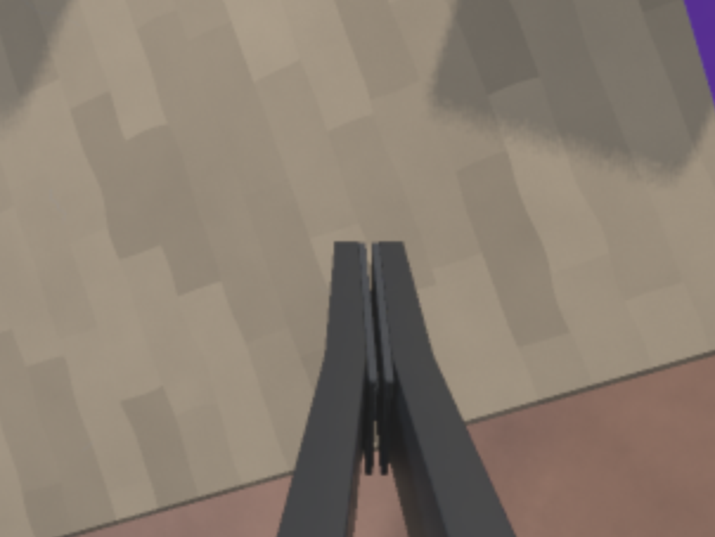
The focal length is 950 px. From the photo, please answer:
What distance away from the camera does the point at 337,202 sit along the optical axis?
292 millimetres

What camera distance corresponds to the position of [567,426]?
94.5 cm

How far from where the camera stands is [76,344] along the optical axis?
32.1 cm

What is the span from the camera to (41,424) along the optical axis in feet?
1.077

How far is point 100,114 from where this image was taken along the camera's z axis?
308mm

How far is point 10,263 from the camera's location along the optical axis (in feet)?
1.061

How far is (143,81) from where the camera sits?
0.303m

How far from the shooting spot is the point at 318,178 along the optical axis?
293 millimetres
